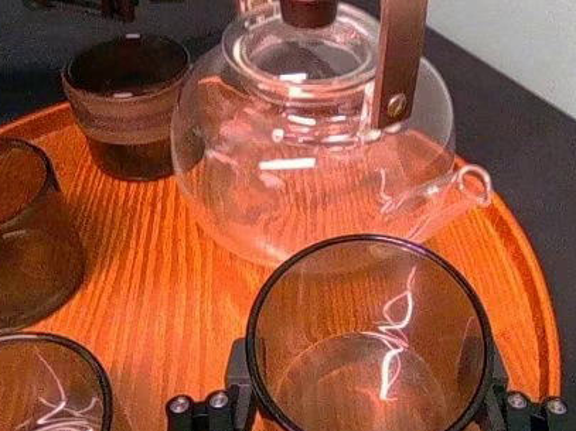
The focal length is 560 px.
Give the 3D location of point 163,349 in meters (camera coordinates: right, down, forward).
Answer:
(-0.053, 0.057, 0.247)

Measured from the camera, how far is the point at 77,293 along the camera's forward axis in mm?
271

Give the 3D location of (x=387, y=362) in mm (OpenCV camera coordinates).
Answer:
(36, 53, 199)

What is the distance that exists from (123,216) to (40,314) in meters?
0.068

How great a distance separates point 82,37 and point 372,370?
38.7 cm

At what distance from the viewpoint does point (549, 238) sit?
28.7 cm

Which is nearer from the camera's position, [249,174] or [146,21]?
[249,174]

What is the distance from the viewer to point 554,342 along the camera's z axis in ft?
0.725

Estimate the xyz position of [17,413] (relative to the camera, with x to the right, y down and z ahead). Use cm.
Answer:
(-9.7, 7.1, 21.4)

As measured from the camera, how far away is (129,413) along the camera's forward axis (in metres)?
0.227

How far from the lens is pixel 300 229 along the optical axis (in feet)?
0.799

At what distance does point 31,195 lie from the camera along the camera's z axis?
27.9 centimetres

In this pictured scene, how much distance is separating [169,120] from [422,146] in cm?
13.8

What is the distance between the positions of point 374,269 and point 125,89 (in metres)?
0.222

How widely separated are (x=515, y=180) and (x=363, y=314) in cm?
17.4

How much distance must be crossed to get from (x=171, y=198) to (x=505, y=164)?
7.89 inches

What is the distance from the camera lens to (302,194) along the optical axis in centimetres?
23.5

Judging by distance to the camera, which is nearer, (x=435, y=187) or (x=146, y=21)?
(x=435, y=187)

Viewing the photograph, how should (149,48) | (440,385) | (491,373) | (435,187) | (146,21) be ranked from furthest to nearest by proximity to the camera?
(146,21), (149,48), (435,187), (440,385), (491,373)

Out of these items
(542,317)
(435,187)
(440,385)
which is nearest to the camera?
(440,385)

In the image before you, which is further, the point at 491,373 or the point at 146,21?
the point at 146,21

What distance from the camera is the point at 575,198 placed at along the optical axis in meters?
0.308

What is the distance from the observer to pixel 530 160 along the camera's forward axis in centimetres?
33.4
